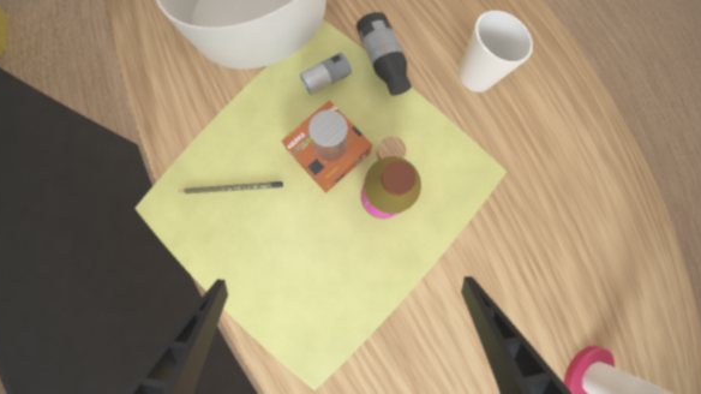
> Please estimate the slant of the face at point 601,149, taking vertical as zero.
~90°.
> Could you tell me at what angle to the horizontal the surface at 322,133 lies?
~0°.
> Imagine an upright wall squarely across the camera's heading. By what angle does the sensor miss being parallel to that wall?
~83°.
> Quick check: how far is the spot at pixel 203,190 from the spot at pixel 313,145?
~7 inches.
